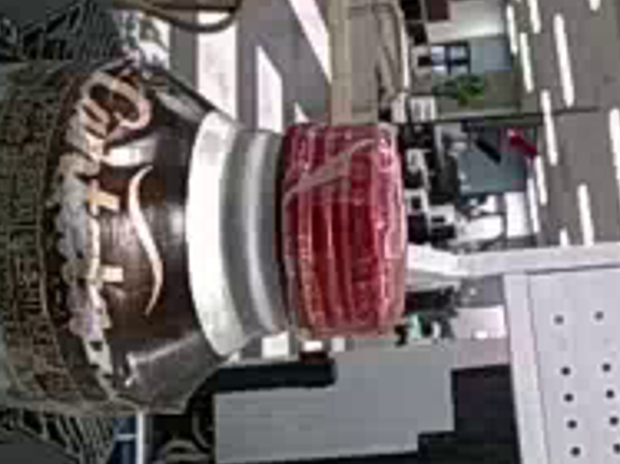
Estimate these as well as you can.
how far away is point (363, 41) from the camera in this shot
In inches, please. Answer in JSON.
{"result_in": 332.7}
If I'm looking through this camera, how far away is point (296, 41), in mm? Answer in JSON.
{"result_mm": 6005}
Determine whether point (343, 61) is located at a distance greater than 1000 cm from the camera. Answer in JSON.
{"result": false}
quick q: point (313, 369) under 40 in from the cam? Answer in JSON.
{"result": false}
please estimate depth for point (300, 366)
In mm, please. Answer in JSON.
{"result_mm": 1692}
